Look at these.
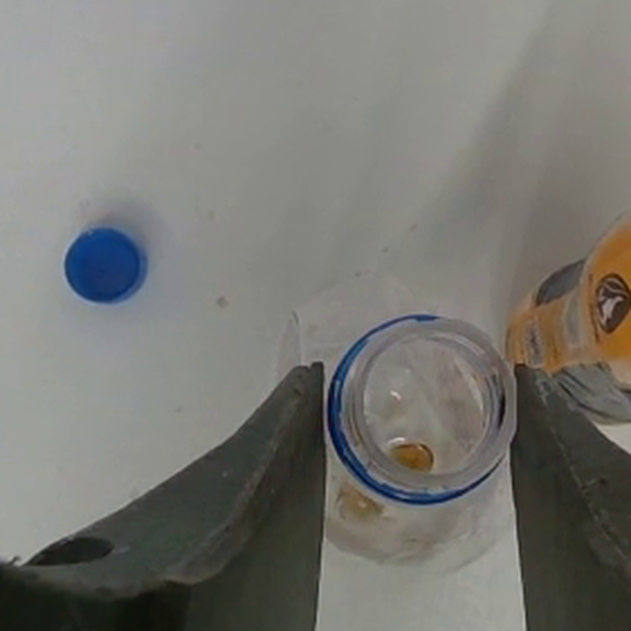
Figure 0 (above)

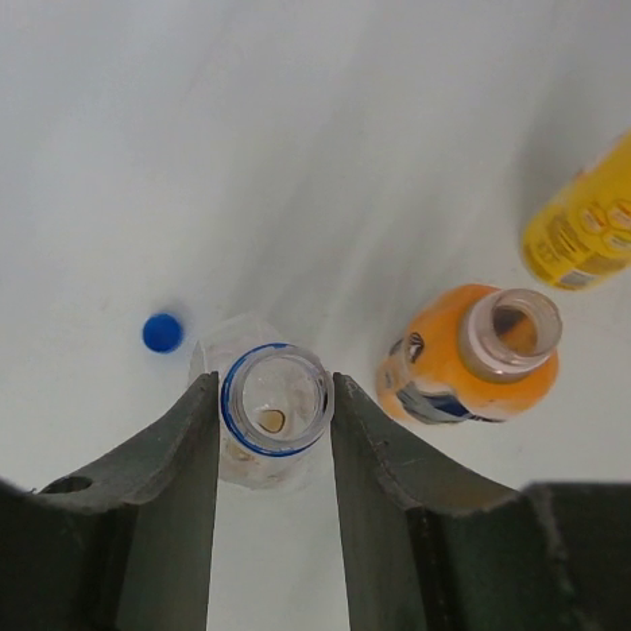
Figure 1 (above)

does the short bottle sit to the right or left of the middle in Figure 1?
right
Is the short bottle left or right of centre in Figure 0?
right
